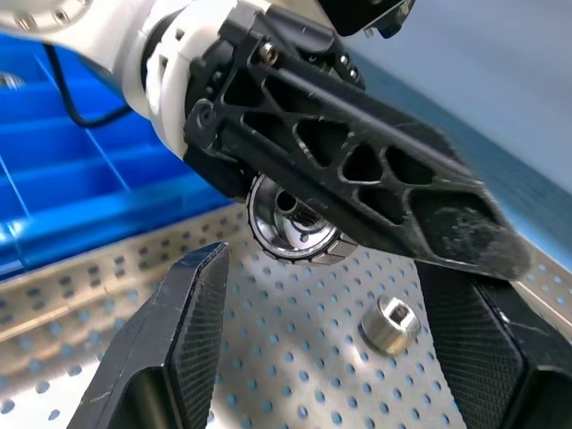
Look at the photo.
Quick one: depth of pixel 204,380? around 7.2 cm
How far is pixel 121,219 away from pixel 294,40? around 15.1 cm
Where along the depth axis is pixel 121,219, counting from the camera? around 20.6 cm
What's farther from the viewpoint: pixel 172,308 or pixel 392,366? pixel 392,366
